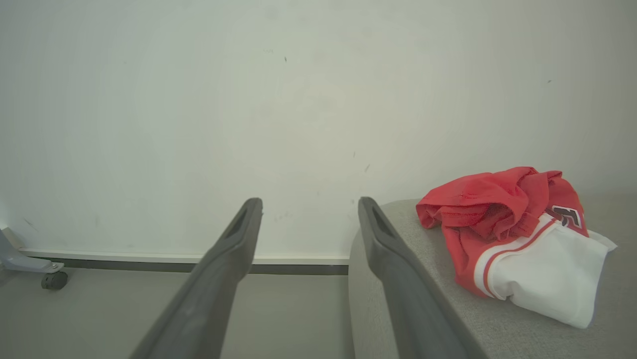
| sensor-to-point at x=532, y=204 distance | 25.2 centimetres |
| the point at x=158, y=172 z-depth | 62.9 centimetres |
| the point at x=362, y=136 camera distance | 55.8 centimetres |
| the point at x=184, y=266 depth from viewpoint | 76.1 centimetres |
| real distance the point at x=158, y=172 to the point at x=402, y=330 | 72.1 centimetres |
| the point at x=362, y=136 ↔ the point at x=184, y=266 distance | 66.3 centimetres |
